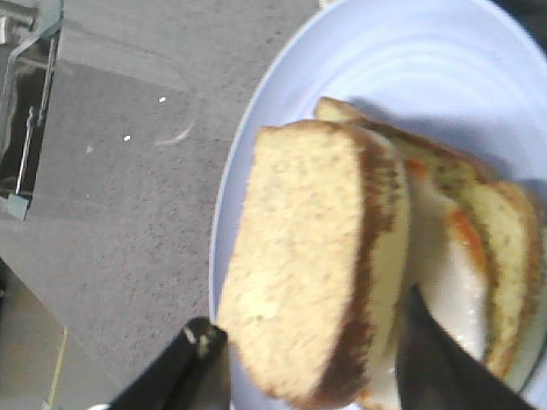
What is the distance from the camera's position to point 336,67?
0.289 m

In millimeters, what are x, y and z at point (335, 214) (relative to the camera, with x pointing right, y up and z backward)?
(21, -3, -189)

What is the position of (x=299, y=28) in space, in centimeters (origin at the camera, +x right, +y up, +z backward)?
(1.6, 10.9, -35.2)

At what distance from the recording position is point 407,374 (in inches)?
4.12

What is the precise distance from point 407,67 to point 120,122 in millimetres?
424

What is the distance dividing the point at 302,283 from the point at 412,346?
0.105 meters

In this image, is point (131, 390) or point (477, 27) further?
point (477, 27)

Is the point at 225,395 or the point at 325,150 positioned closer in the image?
the point at 225,395

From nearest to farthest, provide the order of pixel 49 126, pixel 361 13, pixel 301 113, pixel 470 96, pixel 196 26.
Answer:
1. pixel 470 96
2. pixel 361 13
3. pixel 301 113
4. pixel 196 26
5. pixel 49 126

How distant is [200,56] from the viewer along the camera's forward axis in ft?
1.539

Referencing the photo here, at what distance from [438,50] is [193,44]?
29.0 cm

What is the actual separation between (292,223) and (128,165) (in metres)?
0.384

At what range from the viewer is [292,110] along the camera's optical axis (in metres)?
0.316

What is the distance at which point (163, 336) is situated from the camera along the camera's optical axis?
44.2 centimetres

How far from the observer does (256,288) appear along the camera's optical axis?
0.228m

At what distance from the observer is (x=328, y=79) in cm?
29.6

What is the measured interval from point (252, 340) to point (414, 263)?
0.069m

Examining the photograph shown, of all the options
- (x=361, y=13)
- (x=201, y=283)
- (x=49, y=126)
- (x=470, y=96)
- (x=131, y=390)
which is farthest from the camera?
(x=49, y=126)

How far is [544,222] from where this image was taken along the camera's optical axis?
181 mm

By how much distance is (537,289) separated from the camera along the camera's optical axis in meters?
0.177

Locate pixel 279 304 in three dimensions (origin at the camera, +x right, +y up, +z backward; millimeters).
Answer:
(2, -38, -215)

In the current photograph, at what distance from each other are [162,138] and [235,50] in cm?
12.8

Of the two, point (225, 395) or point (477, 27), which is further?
point (477, 27)
